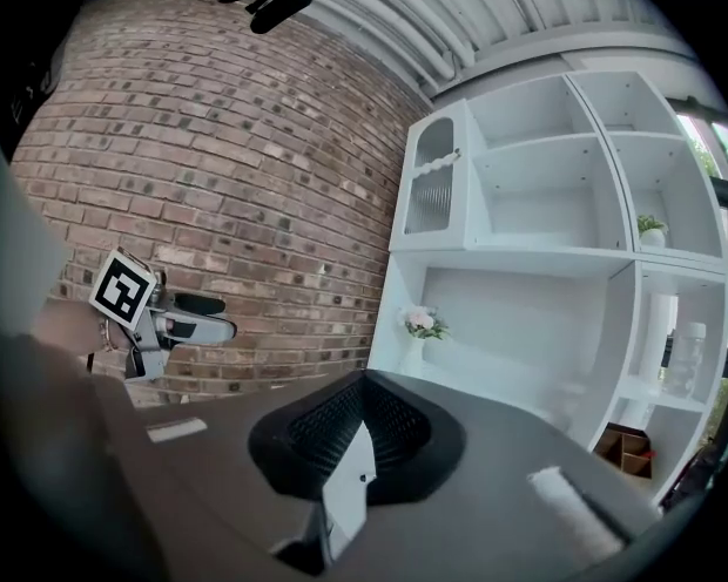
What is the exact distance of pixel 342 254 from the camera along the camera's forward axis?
690mm

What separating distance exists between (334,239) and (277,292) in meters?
0.285

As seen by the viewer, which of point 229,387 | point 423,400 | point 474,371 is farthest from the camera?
point 474,371

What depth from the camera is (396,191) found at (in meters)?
0.809

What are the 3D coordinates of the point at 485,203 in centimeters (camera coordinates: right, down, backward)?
(42.7, -30.5, -50.7)

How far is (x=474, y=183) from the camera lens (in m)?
0.441

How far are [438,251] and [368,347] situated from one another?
0.565 m

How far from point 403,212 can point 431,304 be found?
45.7cm

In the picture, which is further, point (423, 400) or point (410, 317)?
point (410, 317)

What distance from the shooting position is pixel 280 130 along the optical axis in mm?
452

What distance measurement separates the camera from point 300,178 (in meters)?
0.538

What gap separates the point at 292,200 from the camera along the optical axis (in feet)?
1.772

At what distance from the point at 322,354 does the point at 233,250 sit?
50.9 cm

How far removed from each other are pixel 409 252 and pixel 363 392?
22.32 inches

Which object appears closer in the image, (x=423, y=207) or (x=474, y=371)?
(x=423, y=207)

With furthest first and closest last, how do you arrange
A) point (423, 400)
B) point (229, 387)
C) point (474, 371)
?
point (474, 371) → point (229, 387) → point (423, 400)

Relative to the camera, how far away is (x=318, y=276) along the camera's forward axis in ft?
2.118

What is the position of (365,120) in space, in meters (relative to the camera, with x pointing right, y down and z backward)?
(0.007, -0.813, -0.637)

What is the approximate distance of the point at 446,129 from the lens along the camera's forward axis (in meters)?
0.482

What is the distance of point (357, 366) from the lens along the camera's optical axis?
828 mm

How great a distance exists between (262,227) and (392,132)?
33.06 inches

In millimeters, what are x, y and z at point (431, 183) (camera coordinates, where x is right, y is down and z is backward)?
(237, -376, -537)

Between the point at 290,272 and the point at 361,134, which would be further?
the point at 361,134
